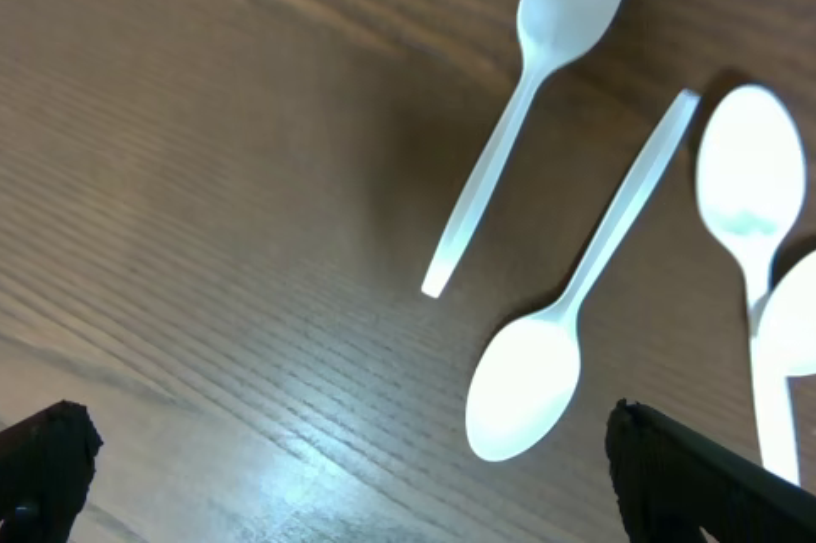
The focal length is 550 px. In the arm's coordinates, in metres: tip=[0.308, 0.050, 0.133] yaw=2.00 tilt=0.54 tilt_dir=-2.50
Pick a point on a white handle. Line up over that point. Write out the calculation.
White handle: at (639, 185)
Where the gripper would land: (385, 343)
Gap right in the picture ≈ 0.104 m
Gap up in the picture ≈ 0.066 m
Picture right, in the arm's axes = (cos(yaw), sin(yaw)) = (cos(2.00), sin(2.00)) = (-0.416, 0.909)
Picture up, in the arm's axes = (-sin(yaw), cos(yaw)) = (-0.909, -0.416)
Move = gap right × picture right + gap up × picture up = 0.104 × (-0.416, 0.909) + 0.066 × (-0.909, -0.416) = (-0.103, 0.067) m
Target = tip + move = (0.308, 0.050) + (-0.103, 0.067) = (0.205, 0.117) m
Length of the move = √((-0.103)² + 0.067²) = 0.123 m
Lined up already (within 0.02 m)? 0.123 ≥ 0.02, so no
